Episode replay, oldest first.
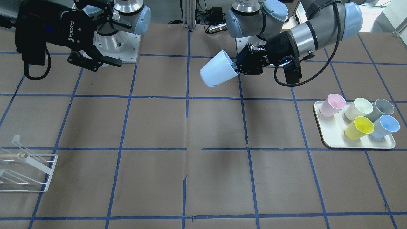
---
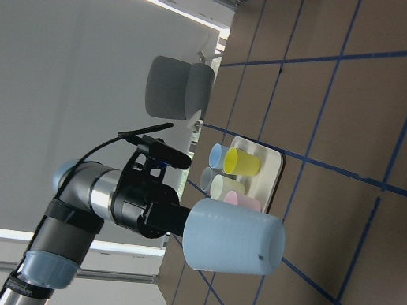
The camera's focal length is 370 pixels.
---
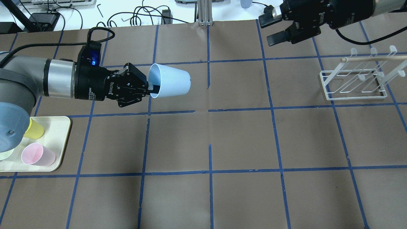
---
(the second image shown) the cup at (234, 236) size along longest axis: 0.10 m
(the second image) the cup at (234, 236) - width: 0.07 m
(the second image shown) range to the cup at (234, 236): 0.36 m
